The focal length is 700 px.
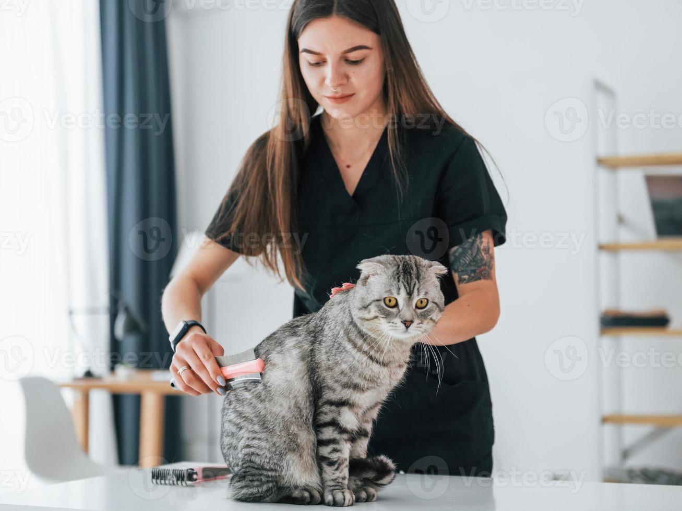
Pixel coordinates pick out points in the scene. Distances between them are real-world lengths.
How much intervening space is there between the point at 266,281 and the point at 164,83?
124 centimetres

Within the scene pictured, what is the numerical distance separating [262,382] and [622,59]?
2.77 metres

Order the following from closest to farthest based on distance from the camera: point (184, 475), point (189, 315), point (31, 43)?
point (184, 475)
point (189, 315)
point (31, 43)

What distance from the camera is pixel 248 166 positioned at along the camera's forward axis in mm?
1401

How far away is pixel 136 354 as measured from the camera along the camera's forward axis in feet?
11.6

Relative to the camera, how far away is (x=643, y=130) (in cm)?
311

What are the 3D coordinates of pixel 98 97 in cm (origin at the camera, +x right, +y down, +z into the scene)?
(-122, -79, 346)

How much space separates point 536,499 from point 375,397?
254 mm

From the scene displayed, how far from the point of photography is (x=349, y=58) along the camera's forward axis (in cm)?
122

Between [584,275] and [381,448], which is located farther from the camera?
[584,275]

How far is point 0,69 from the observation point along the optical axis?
2.79m

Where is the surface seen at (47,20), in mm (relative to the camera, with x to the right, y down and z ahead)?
(-1314, -1054, 3084)

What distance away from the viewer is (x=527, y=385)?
3206 millimetres

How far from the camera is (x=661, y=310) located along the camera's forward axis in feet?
9.18

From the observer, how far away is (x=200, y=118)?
13.0 ft

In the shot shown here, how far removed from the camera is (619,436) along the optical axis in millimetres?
2979

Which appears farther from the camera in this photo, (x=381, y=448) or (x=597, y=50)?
(x=597, y=50)

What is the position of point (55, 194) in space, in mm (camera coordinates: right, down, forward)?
(-1294, -278, 3125)

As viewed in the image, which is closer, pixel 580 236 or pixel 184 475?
pixel 184 475

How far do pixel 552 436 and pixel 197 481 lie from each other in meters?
2.43

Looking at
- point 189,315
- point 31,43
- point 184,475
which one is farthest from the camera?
point 31,43

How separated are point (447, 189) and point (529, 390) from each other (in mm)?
2145

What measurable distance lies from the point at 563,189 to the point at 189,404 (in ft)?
7.48
